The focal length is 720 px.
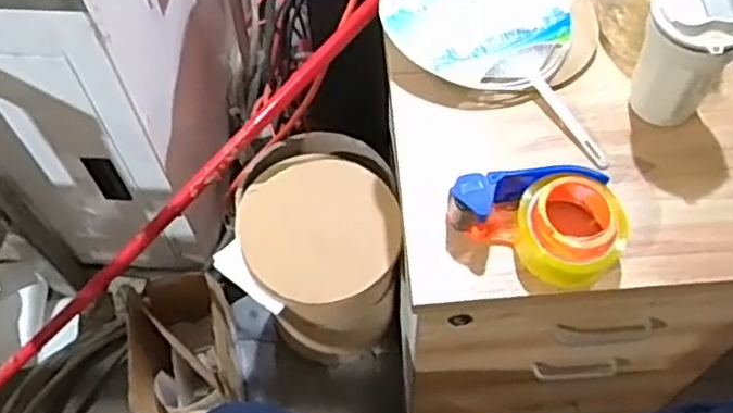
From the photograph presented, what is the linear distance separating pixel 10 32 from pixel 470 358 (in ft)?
2.021

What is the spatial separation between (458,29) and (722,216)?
0.335m

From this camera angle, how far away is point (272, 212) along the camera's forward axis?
0.924m

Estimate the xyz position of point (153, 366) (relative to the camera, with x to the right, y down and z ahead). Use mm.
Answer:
(-301, 224, 1060)

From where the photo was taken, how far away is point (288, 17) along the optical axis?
1.192 m

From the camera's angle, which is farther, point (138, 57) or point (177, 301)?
point (177, 301)

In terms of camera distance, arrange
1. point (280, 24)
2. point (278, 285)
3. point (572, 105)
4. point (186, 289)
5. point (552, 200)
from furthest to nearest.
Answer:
point (280, 24) → point (186, 289) → point (278, 285) → point (572, 105) → point (552, 200)

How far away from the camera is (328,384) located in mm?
1166

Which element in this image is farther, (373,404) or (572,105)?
(373,404)

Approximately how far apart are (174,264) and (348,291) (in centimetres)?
46.0

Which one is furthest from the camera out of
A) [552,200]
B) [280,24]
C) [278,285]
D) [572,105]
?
[280,24]

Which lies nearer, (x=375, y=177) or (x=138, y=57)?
(x=138, y=57)

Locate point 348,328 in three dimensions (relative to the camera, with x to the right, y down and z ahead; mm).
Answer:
(-25, 174, 1067)

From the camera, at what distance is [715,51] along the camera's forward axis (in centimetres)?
62.2

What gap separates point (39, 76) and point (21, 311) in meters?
0.542

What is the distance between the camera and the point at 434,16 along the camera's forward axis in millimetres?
783

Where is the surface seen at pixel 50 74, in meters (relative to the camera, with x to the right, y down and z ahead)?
(-0.351, -0.149, 0.798)

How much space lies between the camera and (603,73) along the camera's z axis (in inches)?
31.36

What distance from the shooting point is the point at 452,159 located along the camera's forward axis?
0.739 m

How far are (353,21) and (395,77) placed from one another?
12.1 cm

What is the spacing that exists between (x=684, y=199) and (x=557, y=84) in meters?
0.177

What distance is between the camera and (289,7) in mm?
1187

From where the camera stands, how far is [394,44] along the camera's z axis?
777 mm
